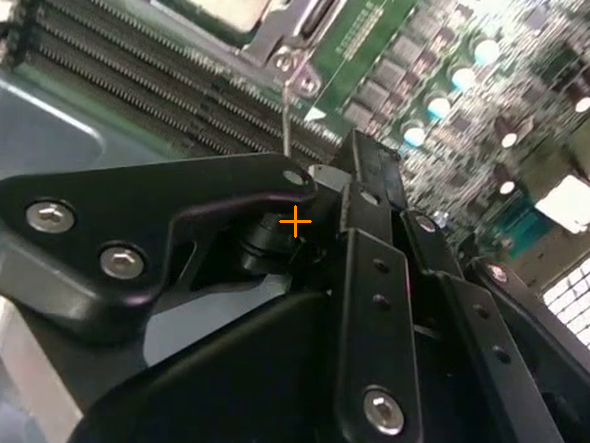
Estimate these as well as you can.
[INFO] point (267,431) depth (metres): 0.065
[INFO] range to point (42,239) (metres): 0.071
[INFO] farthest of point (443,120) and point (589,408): point (443,120)
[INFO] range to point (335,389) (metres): 0.066
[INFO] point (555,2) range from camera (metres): 0.164
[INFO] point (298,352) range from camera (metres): 0.078
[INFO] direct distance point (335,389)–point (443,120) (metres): 0.155
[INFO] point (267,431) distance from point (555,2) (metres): 0.170
